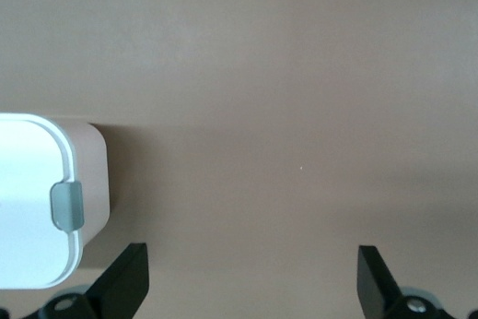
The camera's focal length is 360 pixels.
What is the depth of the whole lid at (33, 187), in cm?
48.1
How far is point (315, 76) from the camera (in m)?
0.581
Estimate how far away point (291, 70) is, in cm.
58.1
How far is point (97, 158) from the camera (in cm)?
54.9
